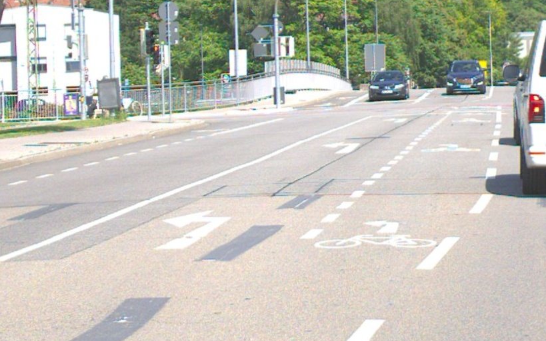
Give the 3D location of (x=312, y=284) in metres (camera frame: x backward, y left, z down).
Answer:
(-15.11, -0.26, 0.75)

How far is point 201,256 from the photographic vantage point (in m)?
17.3

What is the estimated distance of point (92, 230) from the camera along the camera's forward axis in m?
20.6

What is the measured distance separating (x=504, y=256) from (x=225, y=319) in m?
4.32

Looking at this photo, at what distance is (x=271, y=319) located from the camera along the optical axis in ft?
43.4

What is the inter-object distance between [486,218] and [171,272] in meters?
5.41

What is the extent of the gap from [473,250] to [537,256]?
2.70ft

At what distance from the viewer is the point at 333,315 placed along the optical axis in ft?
43.5

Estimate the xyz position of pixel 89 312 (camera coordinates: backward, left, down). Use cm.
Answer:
(-1389, 112, 86)

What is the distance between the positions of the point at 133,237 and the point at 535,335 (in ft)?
24.7

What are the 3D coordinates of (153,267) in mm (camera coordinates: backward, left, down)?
(-16635, 868, 699)

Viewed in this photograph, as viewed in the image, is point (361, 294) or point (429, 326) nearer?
point (429, 326)

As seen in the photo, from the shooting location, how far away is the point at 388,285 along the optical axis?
1497 centimetres

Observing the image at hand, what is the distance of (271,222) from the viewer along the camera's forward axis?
67.3 ft

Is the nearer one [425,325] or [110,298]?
[425,325]

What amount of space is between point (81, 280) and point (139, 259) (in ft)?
5.01

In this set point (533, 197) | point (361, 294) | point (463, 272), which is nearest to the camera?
point (361, 294)

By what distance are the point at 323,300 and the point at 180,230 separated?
608 cm

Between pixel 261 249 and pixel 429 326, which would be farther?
pixel 261 249

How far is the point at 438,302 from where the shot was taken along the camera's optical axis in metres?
13.9

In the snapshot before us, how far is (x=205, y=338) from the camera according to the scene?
487 inches

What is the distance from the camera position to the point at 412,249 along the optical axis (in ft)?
57.9

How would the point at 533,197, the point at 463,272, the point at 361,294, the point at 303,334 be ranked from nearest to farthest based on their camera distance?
the point at 303,334 < the point at 361,294 < the point at 463,272 < the point at 533,197
